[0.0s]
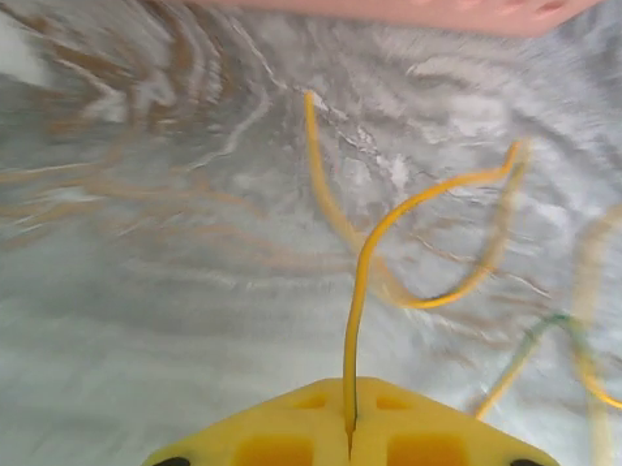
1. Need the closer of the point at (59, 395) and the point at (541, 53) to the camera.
The point at (59, 395).
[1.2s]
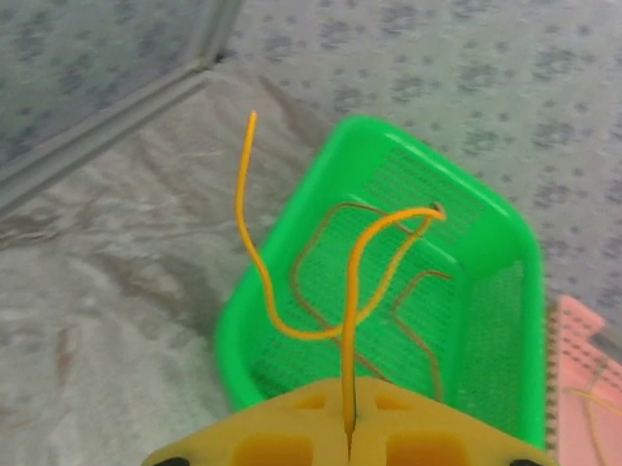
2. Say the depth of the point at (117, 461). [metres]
0.356 metres.
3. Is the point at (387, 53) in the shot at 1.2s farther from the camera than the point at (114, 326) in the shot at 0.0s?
Yep.
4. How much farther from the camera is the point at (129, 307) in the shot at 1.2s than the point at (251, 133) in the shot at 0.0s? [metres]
0.289 metres.
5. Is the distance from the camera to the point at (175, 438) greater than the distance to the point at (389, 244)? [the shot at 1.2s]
Nope.
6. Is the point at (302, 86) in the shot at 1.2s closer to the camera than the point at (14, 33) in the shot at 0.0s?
Nope.
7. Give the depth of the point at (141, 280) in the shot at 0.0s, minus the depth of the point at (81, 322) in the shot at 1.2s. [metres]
-0.280 metres.
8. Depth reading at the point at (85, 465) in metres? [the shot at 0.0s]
0.111 metres.
